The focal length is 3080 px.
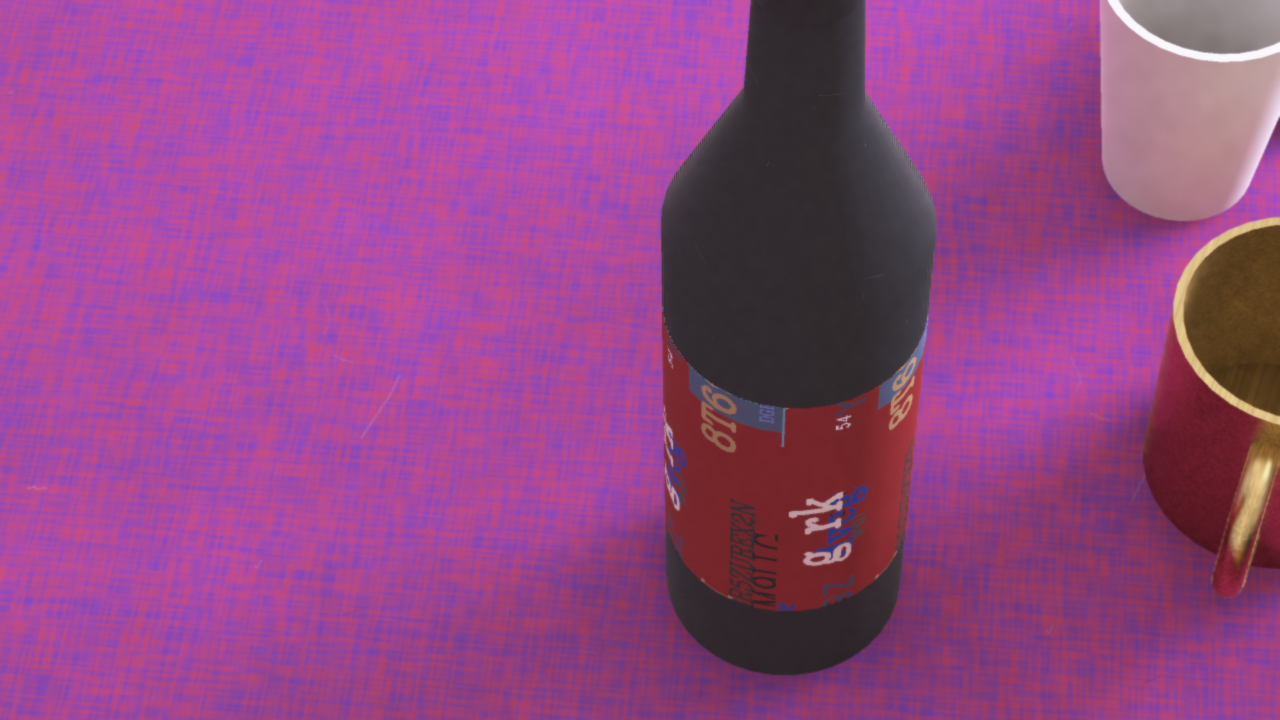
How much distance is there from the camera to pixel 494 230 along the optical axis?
1.085 meters

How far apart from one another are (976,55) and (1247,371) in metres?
0.167

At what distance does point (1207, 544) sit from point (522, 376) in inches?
9.27

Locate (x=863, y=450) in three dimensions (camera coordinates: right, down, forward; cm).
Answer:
(6.4, 2.6, 88.4)

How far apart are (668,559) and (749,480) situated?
95mm

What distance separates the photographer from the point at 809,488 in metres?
0.891

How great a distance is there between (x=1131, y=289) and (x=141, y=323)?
0.342 meters

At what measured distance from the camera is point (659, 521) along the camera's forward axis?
1.014 m

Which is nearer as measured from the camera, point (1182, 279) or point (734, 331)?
point (734, 331)

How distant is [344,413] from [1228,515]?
0.967 ft

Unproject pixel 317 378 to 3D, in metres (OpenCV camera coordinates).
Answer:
(-0.110, 0.006, 1.049)

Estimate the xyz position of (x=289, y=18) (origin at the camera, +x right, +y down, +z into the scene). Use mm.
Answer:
(-130, -127, 1143)

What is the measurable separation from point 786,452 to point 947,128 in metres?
0.266

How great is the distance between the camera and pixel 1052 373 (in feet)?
3.430

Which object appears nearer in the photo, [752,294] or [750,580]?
[752,294]

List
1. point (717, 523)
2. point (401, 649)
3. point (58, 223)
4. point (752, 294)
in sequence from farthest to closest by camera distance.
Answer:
point (58, 223) → point (401, 649) → point (717, 523) → point (752, 294)

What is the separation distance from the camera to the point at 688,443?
89.9 centimetres

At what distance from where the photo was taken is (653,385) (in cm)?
104.5

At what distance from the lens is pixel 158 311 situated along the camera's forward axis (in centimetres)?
106.6

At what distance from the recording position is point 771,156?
0.803 metres

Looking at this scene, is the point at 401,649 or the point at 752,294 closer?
the point at 752,294

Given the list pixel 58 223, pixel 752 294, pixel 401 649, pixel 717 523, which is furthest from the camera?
pixel 58 223

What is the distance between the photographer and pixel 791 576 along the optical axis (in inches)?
36.62
